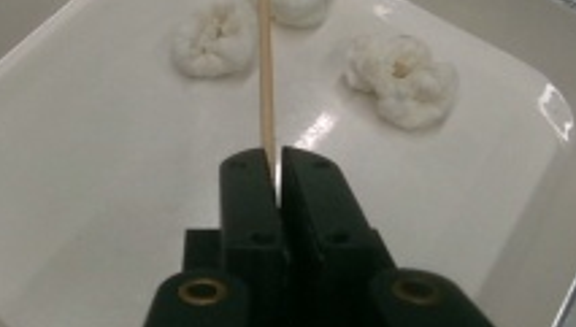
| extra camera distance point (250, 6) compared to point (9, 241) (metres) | 0.040 |
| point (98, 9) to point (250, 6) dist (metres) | 0.043 |
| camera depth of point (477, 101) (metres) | 0.159 |
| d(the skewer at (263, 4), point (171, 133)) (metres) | 0.045 |
